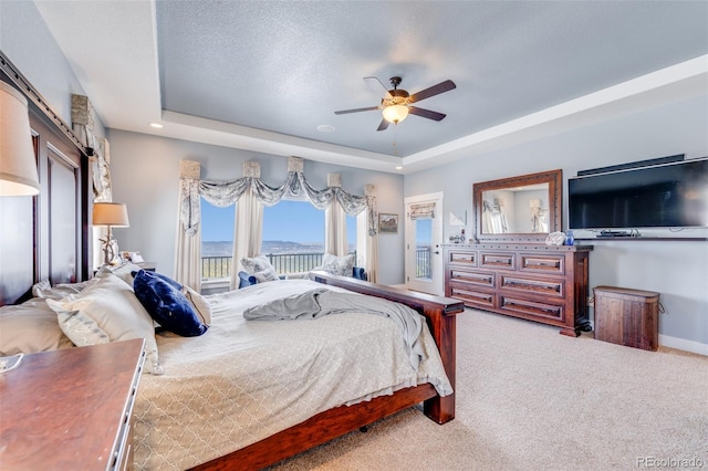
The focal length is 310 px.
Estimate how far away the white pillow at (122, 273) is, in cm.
216.8
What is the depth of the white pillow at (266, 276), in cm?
448.4
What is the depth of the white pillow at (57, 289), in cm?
160.4
